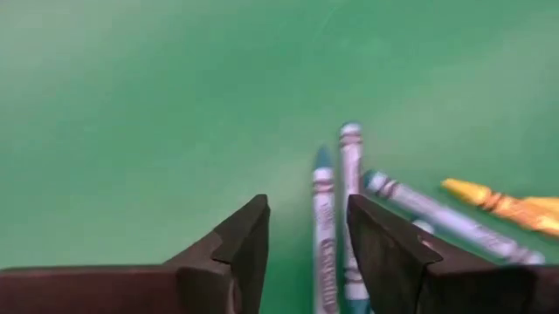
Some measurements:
- Along the approach vector, what's the offset from the TCP to the yellow-orange crayon at pixel (498, 202)? (Unit: cm)
- 2 centimeters.
- Left/right offset of the yellow-orange crayon at pixel (498, 202) with respect to the end effector? (Unit: cm)
- 9 centimeters right.
